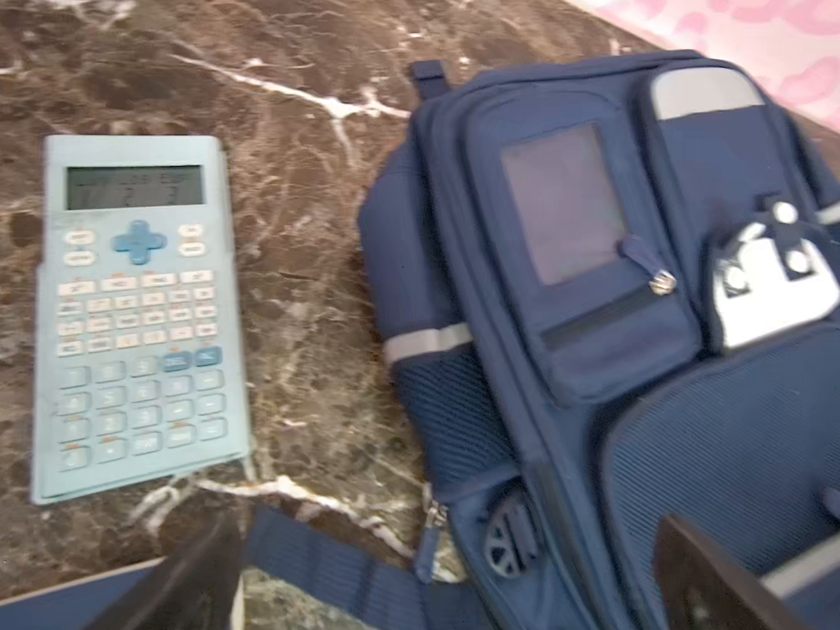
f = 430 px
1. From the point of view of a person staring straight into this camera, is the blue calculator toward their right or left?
right
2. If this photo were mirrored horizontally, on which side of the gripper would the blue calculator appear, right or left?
right
